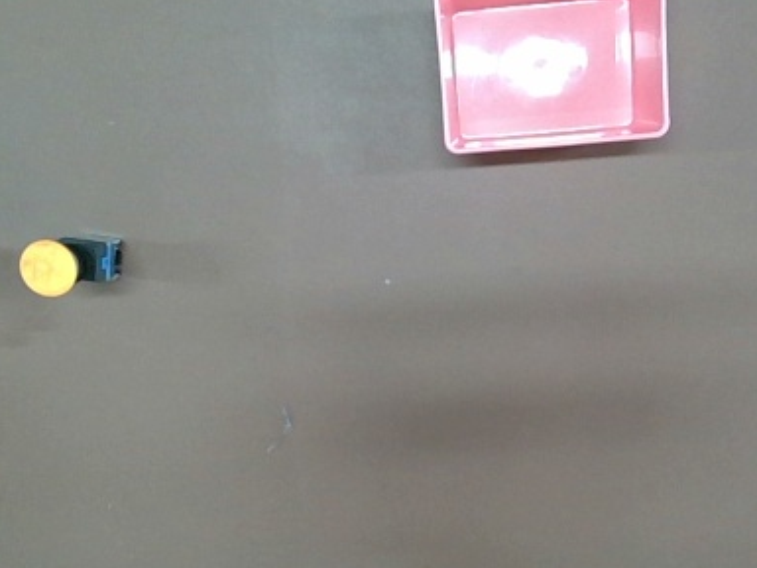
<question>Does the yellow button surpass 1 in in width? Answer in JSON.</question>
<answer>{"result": true}</answer>
